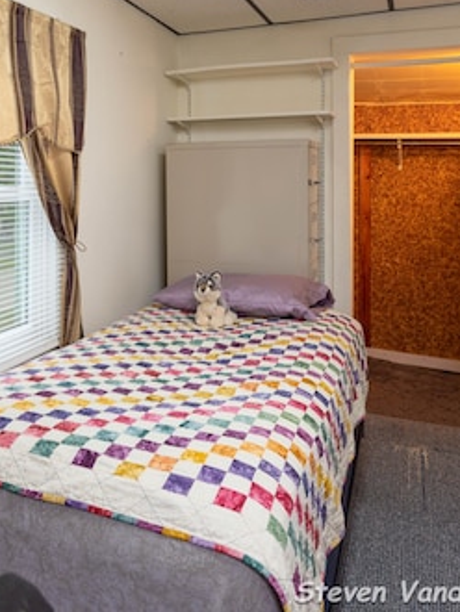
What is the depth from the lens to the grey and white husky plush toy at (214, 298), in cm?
278.3
